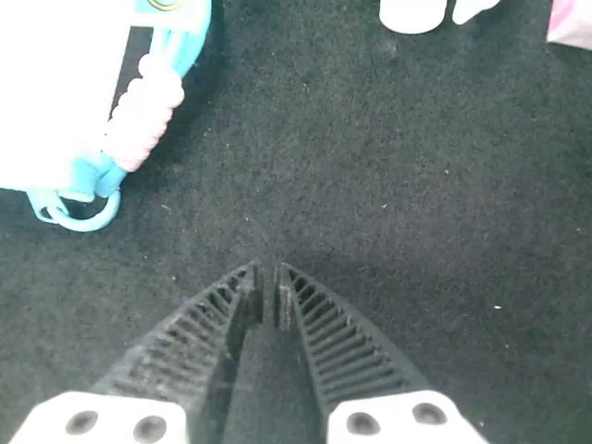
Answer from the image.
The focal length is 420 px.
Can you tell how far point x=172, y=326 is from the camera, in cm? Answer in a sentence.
From where the picture was taken, point x=172, y=326 is about 9.9 centimeters away.
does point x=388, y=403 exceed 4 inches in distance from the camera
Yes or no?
no
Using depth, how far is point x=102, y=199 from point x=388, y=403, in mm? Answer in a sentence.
The distance from point x=102, y=199 to point x=388, y=403 is 130 millimeters.
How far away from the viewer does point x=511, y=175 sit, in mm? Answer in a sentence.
From where the picture was taken, point x=511, y=175 is about 151 millimeters away.
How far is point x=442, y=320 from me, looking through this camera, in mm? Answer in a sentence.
In this image, the depth of point x=442, y=320 is roughly 148 millimeters.
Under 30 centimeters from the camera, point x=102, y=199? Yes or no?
yes
